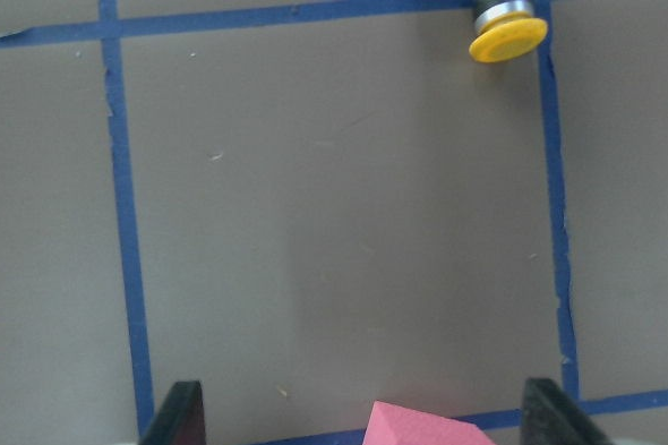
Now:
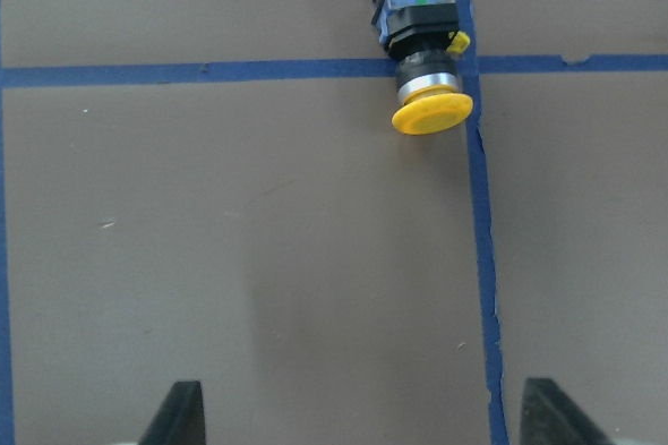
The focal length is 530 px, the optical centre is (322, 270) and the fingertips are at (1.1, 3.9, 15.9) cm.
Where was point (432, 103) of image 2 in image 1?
[508, 30]
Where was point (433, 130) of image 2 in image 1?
[507, 57]
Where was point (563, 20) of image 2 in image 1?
out of view
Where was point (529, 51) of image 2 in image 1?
out of view
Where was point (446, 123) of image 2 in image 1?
[520, 50]
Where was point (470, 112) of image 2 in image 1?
[544, 37]
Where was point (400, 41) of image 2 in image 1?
out of view
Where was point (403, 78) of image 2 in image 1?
[480, 8]
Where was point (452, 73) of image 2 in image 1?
[527, 1]
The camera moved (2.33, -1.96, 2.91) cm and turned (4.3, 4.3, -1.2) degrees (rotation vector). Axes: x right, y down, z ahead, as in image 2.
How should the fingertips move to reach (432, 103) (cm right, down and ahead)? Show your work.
Match in image 1: (508, 30)
Lens distortion: small
Corrected for the turn = (508, 30) rotated by (-4.3, -4.3, 1.2) degrees = (464, 85)
Parallax in x = 464 − 432 = 32 px
Pixels from centre = 464 − 322 = 142 px
Depth = (focal length × move right − pixels from centre × move ahead) ÷ parallax = (530 × 2.33 − 142 × 2.91) ÷ 32 = (1234.9 − 413.22) ÷ 32 = 821.68 ÷ 32 = 25.7 cm
Right of the camera = (x − centre x) × depth ÷ focal length = (432 − 322) × 25.7 ÷ 530 = 5.3 cm
Down from the camera = (y − centre y) × depth ÷ focal length = (103 − 270) × 25.7 ÷ 530 = -8.1 cm
From the fingertips = (right, down, depth) − fingertips = (5.3, -8.1, 25.7) − (1.1, 3.9, 15.9) = (4.2, -12.0, 9.8) cm
If I closed now, would that point be between the fingertips? no
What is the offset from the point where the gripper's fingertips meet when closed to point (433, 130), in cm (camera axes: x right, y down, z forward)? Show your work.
Match in image 1: (507, 57)
Lens distortion: small
Corrected for the turn = (507, 57) rotated by (-4.3, -4.3, 1.2) degrees = (463, 109)
Parallax in x = 463 − 433 = 30 px
Pixels from centre = 463 − 322 = 141 px
Depth = (focal length × move right − pixels from centre × move ahead) ÷ parallax = (530 × 2.33 − 141 × 2.91) ÷ 30 = (1234.9 − 410.31) ÷ 30 = 824.59 ÷ 30 = 27.5 cm
Right of the camera = (x − centre x) × depth ÷ focal length = (433 − 322) × 27.5 ÷ 530 = 5.8 cm
Down from the camera = (y − centre y) × depth ÷ focal length = (130 − 270) × 27.5 ÷ 530 = -7.3 cm
From the fingertips = (right, down, depth) − fingertips = (5.8, -7.3, 27.5) − (1.1, 3.9, 15.9) = (4.7, -11.2, 11.6) cm
If I closed now, would that point be between the fingertips? no
